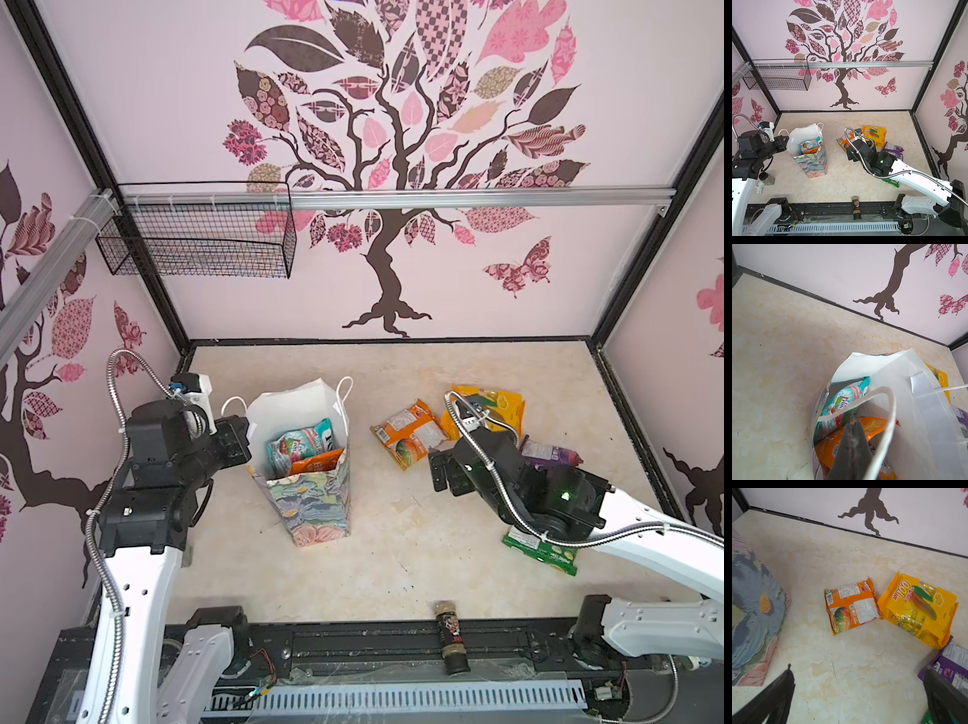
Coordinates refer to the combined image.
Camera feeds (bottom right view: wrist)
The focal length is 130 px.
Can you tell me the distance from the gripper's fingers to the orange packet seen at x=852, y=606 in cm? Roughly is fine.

26 cm

